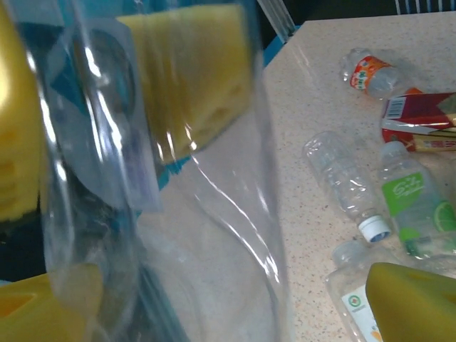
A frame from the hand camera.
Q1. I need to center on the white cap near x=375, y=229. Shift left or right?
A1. Right.

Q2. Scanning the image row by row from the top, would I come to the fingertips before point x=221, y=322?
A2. Yes.

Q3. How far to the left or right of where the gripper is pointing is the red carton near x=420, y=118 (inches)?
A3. 9.0 in to the right.

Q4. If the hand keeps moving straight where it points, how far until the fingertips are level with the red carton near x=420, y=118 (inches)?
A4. About 10.3 in.

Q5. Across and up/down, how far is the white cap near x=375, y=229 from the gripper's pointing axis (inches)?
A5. 6.6 in to the right; 5.1 in down.

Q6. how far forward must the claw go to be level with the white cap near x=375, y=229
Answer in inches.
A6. About 7.6 in.

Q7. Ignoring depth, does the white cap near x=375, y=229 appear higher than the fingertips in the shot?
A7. Yes.

